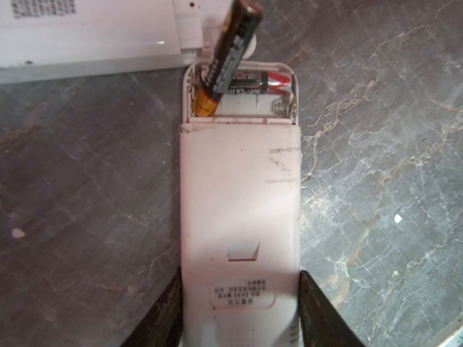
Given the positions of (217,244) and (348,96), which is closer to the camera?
(217,244)

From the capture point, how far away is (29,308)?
93mm

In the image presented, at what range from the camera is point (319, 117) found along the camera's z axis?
4.18 inches

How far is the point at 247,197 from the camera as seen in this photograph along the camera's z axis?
8.4cm

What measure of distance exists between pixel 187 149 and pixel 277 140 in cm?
3.8

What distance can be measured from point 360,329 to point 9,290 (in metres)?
0.181

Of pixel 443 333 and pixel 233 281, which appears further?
pixel 443 333

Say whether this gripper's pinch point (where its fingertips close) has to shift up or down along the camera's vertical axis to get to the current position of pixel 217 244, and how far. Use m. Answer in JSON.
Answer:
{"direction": "up", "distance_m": 0.022}

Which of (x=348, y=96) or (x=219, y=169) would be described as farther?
(x=348, y=96)

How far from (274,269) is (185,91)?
0.275 ft

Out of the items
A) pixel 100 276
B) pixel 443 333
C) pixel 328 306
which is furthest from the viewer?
pixel 443 333

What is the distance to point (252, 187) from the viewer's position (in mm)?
84

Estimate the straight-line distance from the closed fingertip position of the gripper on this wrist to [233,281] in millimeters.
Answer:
13

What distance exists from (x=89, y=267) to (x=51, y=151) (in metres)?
0.053

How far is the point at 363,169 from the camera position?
11.0 centimetres

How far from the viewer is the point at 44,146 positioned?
0.301 ft

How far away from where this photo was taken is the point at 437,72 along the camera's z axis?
4.48 inches

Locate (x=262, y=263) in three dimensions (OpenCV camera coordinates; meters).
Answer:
(0.014, 0.036, 0.084)

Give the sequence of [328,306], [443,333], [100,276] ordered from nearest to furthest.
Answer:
[328,306] < [100,276] < [443,333]

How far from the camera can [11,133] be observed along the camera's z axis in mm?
90

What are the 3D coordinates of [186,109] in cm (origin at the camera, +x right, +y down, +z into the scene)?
(-2.0, -2.7, 8.8)

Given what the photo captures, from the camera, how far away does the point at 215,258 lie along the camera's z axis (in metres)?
0.083

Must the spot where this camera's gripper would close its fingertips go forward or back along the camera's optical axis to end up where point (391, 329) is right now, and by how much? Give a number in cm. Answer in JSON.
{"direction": "forward", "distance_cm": 2.0}

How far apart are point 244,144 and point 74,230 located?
87 millimetres

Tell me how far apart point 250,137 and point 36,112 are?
0.317 feet

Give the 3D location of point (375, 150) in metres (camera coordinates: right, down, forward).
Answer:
(0.084, -0.013, 0.111)

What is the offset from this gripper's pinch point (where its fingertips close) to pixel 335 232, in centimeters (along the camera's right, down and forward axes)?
(5.6, -1.9, 1.4)
